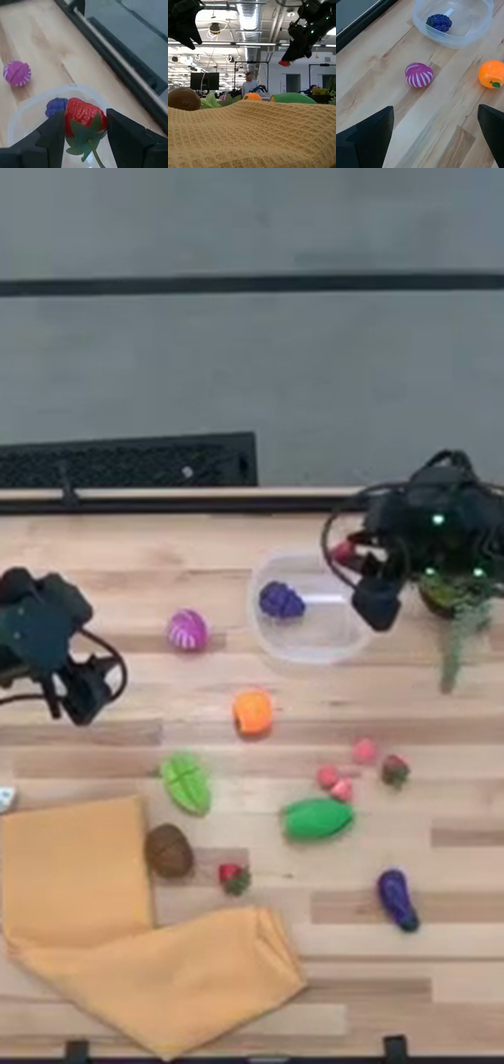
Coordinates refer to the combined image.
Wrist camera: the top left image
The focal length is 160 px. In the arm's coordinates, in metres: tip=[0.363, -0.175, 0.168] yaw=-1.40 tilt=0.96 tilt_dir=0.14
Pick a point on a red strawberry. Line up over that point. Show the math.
Red strawberry: at (82, 117)
Spot straight below the gripper: (85, 114)
Error right in the image ≈ -0.003 m
Error up in the image ≈ -0.007 m
Image right, in the arm's axes = (cos(yaw), sin(yaw)) = (cos(-1.40), sin(-1.40)) = (0.170, -0.985)
Image up, in the arm's axes = (-sin(yaw), cos(yaw)) = (0.985, 0.170)
Move = error right × image right + error up × image up = -0.003 × (0.170, -0.985) + (-0.007) × (0.985, 0.170) = (-0.007, 0.002) m
Goal = tip + move = (0.363, -0.175) + (-0.007, 0.002) = (0.356, -0.173) m
Distance to move = √((-0.007)² + 0.002²) = 0.007 m
Lined up to begin with (within 0.02 m)? 0.007 < 0.02, so yes
